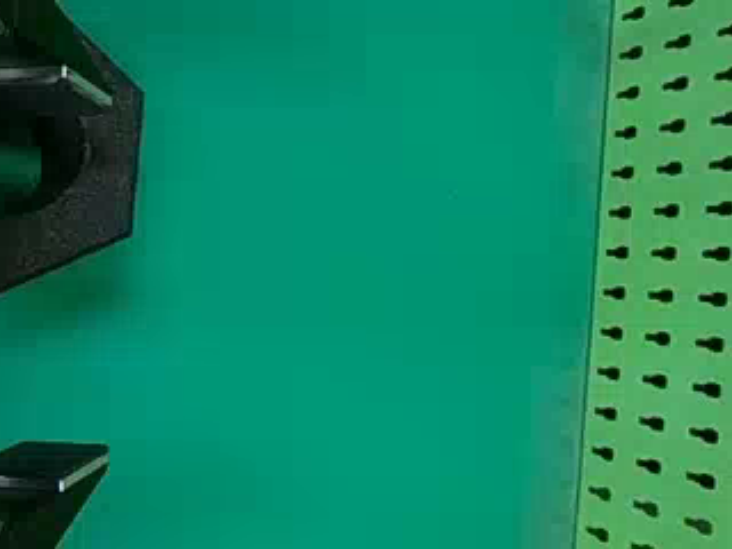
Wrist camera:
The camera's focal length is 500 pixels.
Question: Guess how far point 600,33 is from the lens.
Answer: Approx. 63.3cm

Question: For this image, is point 595,456 less than 100cm away from the camera? True or false?
Answer: True

Question: Could you tell me how far apart point 641,522 and point 595,456 really are?
Answer: Approx. 8.4cm

Question: Find the real distance, not the image one, between point 671,65 and point 456,412.
Answer: Approx. 48.3cm

Question: what is distance between point 611,147 and point 600,33
Answer: Approx. 14.3cm

Question: What's the camera depth reading for point 611,147?
Answer: Approx. 64.0cm

Question: How far does the camera sit from point 641,522?
Answer: Approx. 59.3cm

Question: What's the distance to point 671,65 from the camera position?
Answer: Approx. 60.2cm

